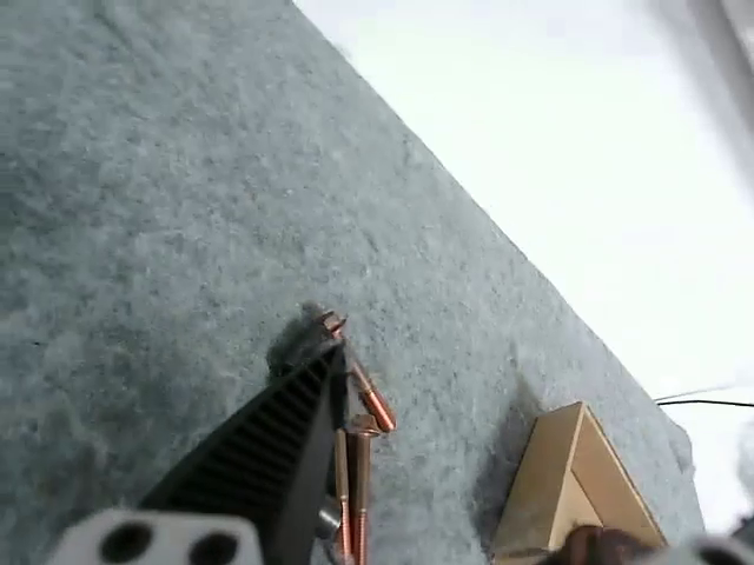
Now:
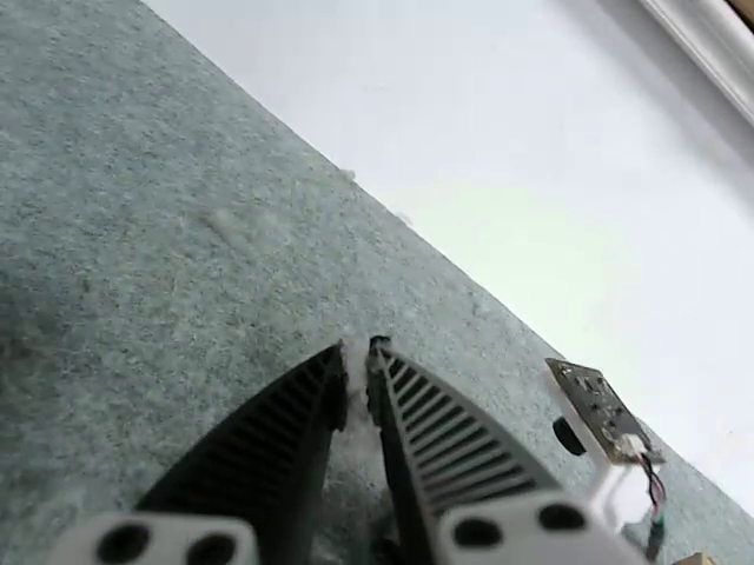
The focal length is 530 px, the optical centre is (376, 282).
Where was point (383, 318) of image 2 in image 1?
[307, 156]
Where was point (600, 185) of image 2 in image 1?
[552, 36]
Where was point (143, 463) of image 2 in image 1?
[26, 273]
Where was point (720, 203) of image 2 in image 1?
[665, 71]
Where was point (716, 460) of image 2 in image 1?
[609, 321]
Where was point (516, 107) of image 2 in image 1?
out of view
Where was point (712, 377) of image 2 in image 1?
[620, 246]
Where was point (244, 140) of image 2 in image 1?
out of view
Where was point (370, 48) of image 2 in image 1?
out of view
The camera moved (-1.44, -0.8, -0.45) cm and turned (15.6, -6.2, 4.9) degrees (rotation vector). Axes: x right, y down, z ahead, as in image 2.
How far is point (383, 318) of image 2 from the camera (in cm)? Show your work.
Match in image 1: (307, 156)
Lens distortion: small
Without the rotation = (307, 156) rotated by (-15.6, 6.2, -4.9) degrees = (362, 307)
Shift in x = 362 - 383 = -21 px
Pixels from centre = 362 - 376 = -14 px
Depth = (focal length * move right - pixels from centre * move ahead) / shift = (530 * (-1.44) - (-14) * (-0.45)) / (-21) = (-763.2 - 6.3) / (-21) = -769.5 / (-21) = 36.6 cm
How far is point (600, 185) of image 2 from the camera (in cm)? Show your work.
Match in image 1: (552, 36)
Lens distortion: small
Without the rotation = (552, 36) rotated by (-15.6, 6.2, -4.9) degrees = (585, 174)
Shift in x = 585 - 600 = -15 px
Pixels from centre = 585 - 376 = 209 px
Depth = (focal length * move right - pixels from centre * move ahead) / shift = (530 * (-1.44) - 209 * (-0.45)) / (-15) = (-763.2 - (-94.05)) / (-15) = -669.15 / (-15) = 44.6 cm
